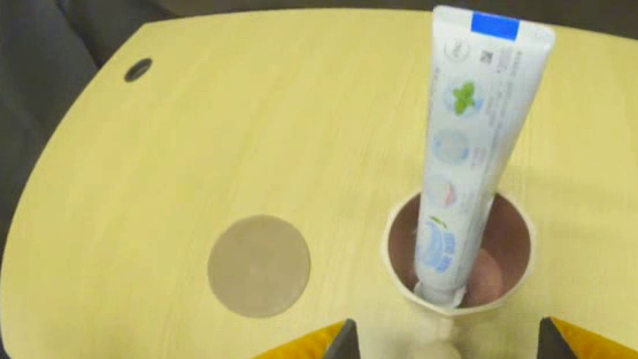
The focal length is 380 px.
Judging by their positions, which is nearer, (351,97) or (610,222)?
(610,222)

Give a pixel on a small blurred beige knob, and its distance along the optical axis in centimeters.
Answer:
(438, 358), 21.0 centimeters

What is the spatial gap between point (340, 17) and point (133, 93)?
31.4 centimetres

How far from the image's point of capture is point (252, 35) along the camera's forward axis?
0.490 m

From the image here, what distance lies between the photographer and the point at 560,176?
25.1 centimetres

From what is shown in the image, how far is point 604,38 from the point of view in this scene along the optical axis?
12.74 inches

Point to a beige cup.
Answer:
(509, 283)

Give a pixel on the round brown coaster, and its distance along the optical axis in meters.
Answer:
(259, 266), 0.284 meters

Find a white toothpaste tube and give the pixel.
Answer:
(475,134)

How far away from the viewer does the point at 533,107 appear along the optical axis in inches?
11.67

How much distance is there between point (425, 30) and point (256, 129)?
8.87 inches

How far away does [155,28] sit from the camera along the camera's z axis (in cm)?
61.0

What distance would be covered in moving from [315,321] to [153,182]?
240 millimetres

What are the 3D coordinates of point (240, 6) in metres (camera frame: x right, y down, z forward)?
(-0.137, -0.284, 0.508)

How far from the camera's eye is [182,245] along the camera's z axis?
31.7 cm

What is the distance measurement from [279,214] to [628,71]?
1.266ft

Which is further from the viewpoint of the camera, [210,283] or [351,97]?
[351,97]

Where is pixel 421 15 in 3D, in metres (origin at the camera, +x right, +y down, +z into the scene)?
(0.110, -0.228, 0.412)

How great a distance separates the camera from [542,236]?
0.231m

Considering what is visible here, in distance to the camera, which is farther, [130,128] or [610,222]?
[130,128]

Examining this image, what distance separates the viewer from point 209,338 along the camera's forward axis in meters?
0.263
